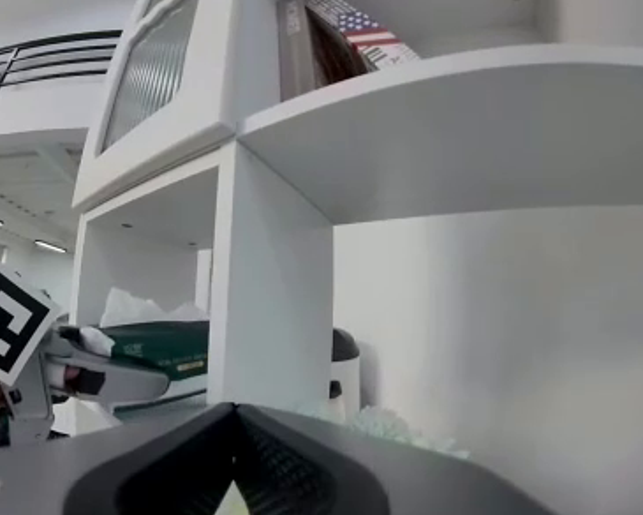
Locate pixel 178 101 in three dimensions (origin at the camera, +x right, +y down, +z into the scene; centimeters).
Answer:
(-11.5, -14.1, 19.3)

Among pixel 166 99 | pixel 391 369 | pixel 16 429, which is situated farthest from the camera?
pixel 391 369

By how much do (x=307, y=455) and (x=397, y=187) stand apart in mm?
257

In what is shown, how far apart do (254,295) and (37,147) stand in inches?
110.18

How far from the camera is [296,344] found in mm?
242

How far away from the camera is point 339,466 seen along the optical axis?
60 millimetres

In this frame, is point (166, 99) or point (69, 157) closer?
point (166, 99)

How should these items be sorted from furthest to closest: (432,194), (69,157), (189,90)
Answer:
(69,157)
(432,194)
(189,90)

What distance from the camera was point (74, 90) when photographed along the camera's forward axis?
1.275 m

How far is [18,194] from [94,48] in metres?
2.340

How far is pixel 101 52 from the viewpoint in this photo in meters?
1.562

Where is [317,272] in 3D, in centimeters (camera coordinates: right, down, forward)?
(-0.4, 1.7, 30.3)

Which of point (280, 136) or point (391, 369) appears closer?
point (280, 136)

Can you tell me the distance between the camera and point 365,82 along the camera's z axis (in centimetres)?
15.0

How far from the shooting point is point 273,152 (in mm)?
203

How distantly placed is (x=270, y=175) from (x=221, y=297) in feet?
0.379

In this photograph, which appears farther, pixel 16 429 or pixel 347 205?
pixel 347 205

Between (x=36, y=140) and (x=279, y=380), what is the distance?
2.612m

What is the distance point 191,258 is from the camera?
452 mm

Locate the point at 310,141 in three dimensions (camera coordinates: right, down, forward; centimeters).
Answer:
(-0.5, -8.5, 19.4)

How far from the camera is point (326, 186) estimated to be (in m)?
0.269

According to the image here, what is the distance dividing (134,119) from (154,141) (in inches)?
3.81

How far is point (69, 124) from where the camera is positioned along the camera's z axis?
4.111 ft
